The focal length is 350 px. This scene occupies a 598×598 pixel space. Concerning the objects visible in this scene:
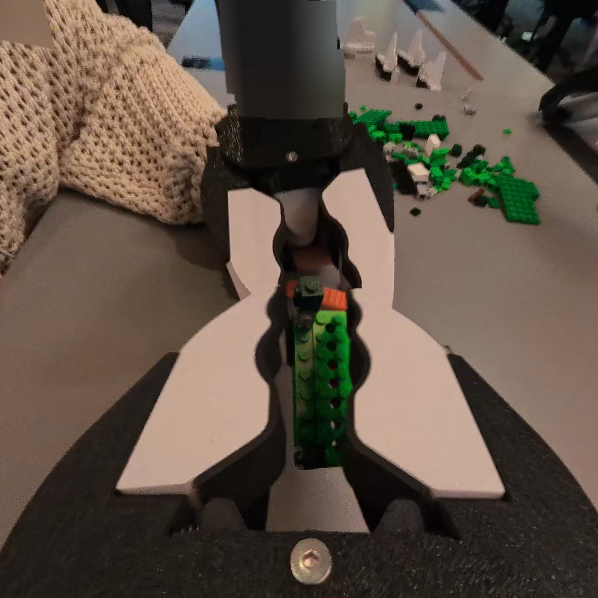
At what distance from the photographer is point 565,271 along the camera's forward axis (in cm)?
30.2

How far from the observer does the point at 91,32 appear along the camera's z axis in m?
0.30

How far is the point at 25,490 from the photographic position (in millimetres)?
172

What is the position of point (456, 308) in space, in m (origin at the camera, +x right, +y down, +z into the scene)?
(0.123, 0.008, 0.266)

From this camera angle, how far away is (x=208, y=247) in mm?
294

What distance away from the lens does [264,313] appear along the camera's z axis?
0.11 m

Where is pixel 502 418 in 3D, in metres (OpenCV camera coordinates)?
(0.044, 0.026, 0.073)

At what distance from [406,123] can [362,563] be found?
501mm

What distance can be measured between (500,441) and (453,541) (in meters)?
0.03

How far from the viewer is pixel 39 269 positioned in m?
0.27

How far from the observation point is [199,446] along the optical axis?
0.07 metres

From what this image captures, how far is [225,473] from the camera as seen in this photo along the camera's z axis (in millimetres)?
64

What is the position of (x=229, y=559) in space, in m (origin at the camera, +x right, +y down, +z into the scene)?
(-0.010, 0.037, 0.048)

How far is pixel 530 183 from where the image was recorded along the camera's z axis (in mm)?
380

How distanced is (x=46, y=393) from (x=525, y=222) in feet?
1.36
